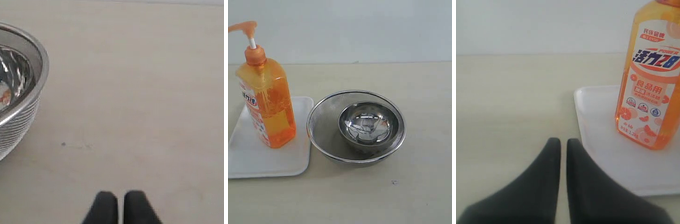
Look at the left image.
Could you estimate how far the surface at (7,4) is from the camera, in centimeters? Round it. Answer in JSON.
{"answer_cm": 68}
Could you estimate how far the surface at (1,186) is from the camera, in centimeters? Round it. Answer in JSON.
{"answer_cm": 35}
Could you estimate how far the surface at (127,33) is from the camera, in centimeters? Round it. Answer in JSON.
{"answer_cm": 58}
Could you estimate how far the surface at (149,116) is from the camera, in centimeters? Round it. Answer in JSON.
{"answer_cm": 42}
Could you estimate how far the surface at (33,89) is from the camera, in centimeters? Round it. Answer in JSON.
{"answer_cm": 34}
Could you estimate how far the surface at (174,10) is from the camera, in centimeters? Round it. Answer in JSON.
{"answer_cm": 64}
